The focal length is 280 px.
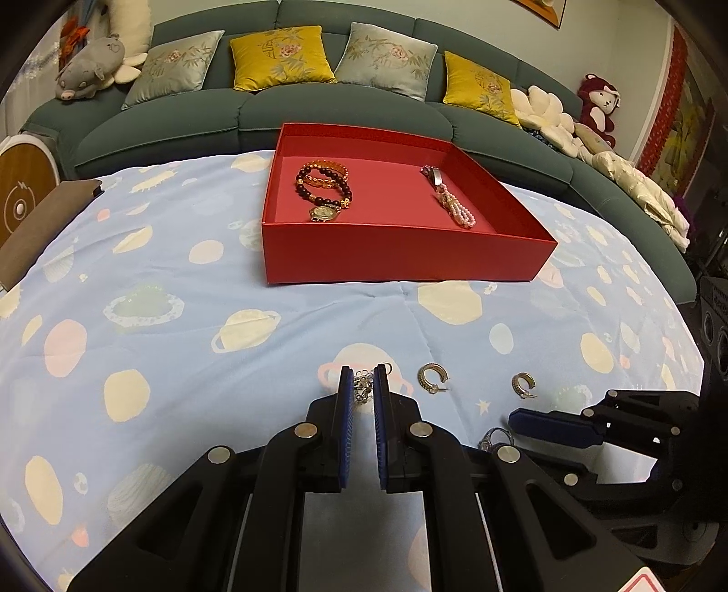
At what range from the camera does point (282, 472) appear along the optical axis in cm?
6.1

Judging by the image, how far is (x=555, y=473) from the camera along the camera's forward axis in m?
0.089

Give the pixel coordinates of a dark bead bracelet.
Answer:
[324,182]

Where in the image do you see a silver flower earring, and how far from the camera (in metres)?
(363,386), 0.144 metres

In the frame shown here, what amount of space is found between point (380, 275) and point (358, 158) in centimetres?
23.2

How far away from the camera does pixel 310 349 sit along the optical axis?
0.521ft

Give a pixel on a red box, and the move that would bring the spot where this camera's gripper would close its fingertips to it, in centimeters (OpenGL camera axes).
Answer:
[401,251], offset (2.3, 7.1, -5.1)

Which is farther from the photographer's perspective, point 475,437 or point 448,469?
point 475,437

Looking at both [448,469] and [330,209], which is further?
[330,209]

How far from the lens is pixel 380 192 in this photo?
292 mm

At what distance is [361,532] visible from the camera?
0.326ft

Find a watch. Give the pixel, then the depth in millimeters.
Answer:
(324, 213), 222 millimeters

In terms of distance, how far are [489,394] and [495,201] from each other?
224mm

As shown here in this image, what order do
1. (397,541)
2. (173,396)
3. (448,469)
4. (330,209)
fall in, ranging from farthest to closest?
(330,209) > (173,396) > (397,541) > (448,469)

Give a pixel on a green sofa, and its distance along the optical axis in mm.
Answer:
(319, 114), 693 mm

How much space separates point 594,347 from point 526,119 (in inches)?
55.57

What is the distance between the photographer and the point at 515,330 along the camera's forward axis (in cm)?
19.7

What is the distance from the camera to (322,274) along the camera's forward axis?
0.605 ft

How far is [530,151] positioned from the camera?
0.883m

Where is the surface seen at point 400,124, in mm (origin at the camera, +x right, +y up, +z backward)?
(109, 576, -756)

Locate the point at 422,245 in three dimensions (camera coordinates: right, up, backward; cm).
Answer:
(3.7, 4.0, -18.0)

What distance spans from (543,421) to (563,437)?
0.018m
